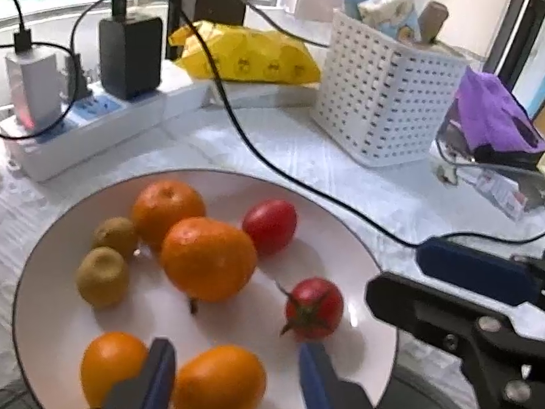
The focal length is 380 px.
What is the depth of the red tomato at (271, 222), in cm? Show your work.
Real span: about 2.7 cm
Opposite edges: (259, 203), (286, 246)
Apparent span = sqrt((286 - 259)^2 + (246 - 203)^2) = 51 px
Depth = focal length * real span / apparent span = 380 * 2.7 / 51 = 20.1 cm
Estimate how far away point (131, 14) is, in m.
0.245
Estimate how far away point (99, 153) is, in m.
0.266
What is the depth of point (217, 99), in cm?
32.0
